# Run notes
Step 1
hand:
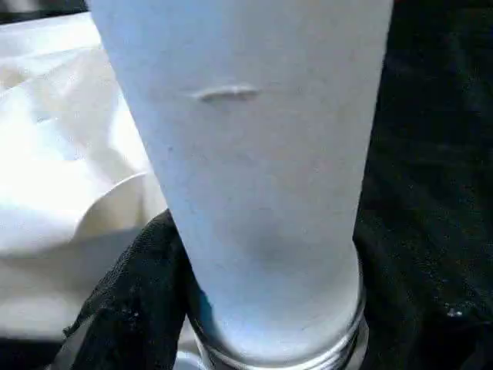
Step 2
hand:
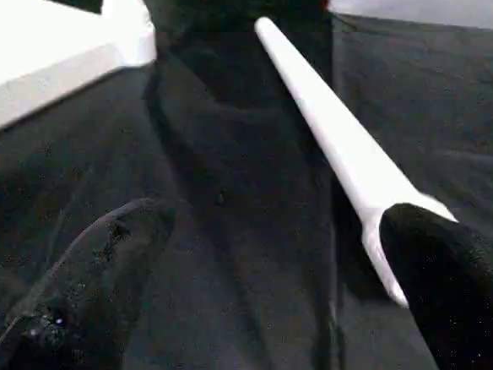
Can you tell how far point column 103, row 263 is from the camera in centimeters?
6.9 centimeters
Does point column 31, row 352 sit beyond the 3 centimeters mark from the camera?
Yes
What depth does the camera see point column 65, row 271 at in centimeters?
6.5 centimeters
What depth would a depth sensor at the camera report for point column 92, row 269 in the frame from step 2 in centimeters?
6.6 centimeters
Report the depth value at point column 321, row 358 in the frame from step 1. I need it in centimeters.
7.9 centimeters
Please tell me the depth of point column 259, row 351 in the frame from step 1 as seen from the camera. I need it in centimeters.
7.8 centimeters
